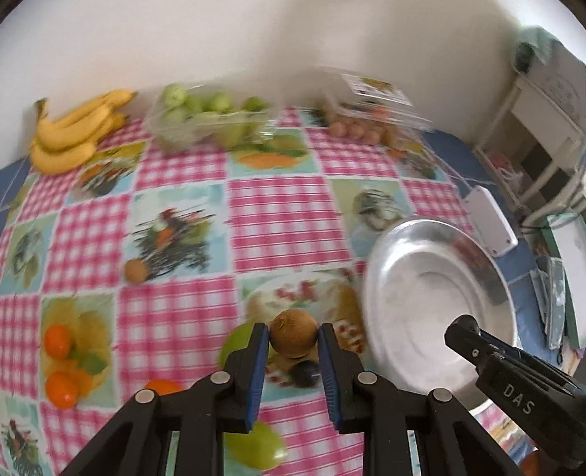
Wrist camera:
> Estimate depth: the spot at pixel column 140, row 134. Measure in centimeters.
33.2
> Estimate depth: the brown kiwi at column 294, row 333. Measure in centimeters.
11.0
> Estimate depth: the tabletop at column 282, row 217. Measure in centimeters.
27.5
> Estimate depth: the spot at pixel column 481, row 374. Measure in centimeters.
8.1
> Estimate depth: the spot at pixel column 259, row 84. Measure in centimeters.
37.8
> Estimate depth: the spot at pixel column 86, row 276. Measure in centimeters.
20.1
